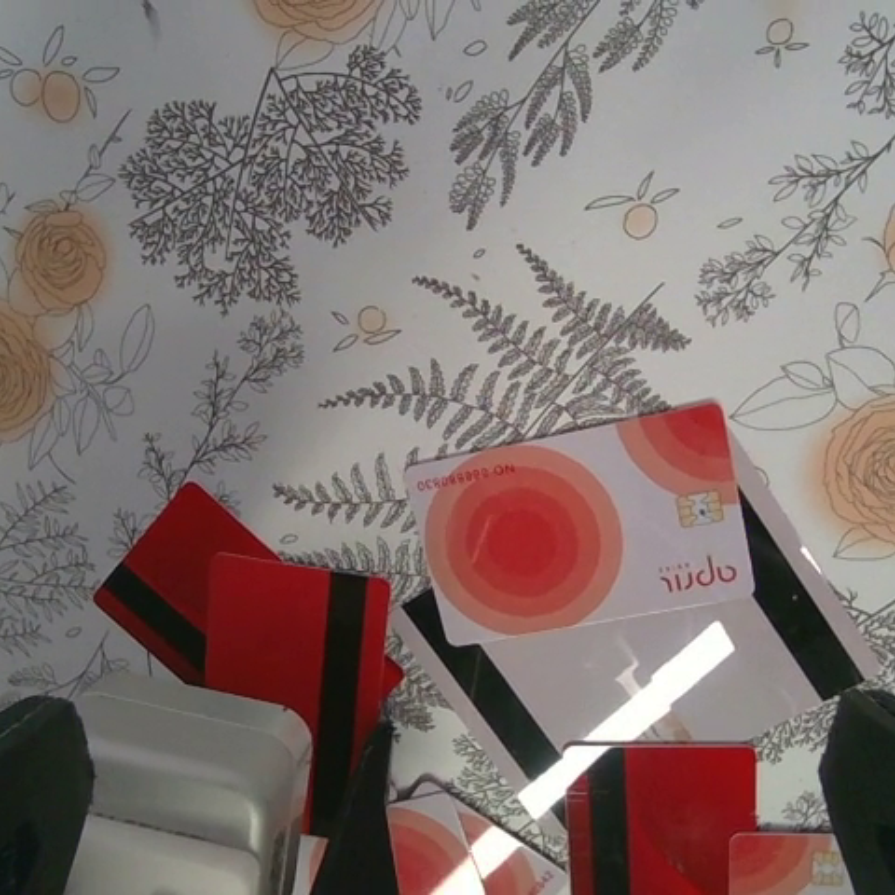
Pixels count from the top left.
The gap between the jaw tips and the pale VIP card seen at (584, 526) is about 13 cm.
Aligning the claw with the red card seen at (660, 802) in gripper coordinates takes 6 cm to the right and 12 cm down.
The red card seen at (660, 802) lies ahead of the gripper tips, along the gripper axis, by 10 cm.
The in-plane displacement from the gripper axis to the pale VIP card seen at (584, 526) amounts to 3 cm to the right and 4 cm down.
